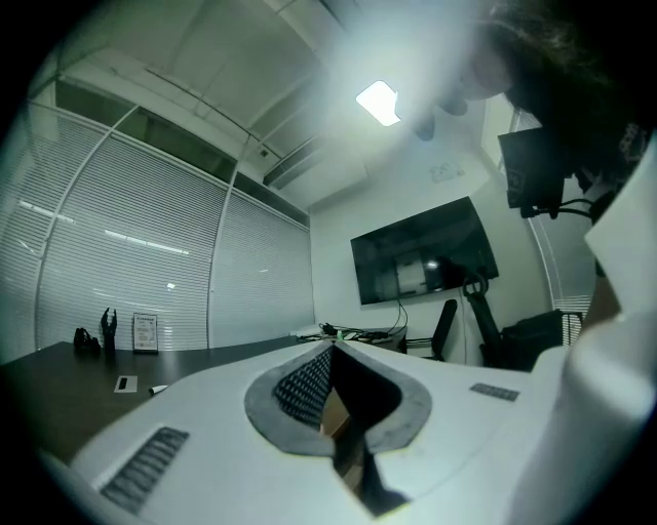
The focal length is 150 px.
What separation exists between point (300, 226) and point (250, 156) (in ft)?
3.840

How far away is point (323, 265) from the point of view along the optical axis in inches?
84.43

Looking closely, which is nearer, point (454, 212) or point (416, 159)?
point (454, 212)

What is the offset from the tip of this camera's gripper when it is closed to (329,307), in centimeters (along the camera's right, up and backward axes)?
(-4.3, -51.0, -183.5)

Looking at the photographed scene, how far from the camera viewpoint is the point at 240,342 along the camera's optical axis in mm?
1137

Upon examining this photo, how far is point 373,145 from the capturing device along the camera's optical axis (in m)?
1.932

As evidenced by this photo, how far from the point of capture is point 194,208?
3.359ft

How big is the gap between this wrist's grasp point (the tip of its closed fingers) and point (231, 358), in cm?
102.4

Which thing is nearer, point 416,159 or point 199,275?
point 199,275

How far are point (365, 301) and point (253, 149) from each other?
216.9cm

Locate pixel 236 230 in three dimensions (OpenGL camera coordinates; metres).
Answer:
(-0.928, 0.325, -1.357)

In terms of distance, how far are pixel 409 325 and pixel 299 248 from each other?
5.333 feet

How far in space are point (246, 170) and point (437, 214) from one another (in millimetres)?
2117

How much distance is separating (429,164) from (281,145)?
2163 millimetres

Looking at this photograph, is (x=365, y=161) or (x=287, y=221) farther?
(x=365, y=161)

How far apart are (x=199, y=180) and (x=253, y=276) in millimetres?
1053

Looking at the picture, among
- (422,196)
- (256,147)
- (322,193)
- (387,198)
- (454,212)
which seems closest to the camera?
(454,212)

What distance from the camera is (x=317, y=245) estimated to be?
2283mm

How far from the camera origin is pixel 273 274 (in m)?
1.638

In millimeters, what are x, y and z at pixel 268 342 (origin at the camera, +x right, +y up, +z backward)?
(-560, -706, -1227)

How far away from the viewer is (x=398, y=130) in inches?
70.59

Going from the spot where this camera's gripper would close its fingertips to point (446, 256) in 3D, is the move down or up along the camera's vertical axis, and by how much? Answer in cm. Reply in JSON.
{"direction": "up", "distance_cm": 10.9}

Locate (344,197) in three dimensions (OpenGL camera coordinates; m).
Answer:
(0.194, 1.018, -2.269)

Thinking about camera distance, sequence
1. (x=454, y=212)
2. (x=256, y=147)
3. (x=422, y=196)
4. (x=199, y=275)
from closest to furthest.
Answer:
(x=199, y=275)
(x=454, y=212)
(x=256, y=147)
(x=422, y=196)

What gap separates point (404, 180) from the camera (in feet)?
6.012

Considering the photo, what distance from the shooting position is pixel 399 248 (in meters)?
1.394

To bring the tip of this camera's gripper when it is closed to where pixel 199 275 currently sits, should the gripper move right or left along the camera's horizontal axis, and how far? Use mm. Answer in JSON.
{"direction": "left", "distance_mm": 1042}
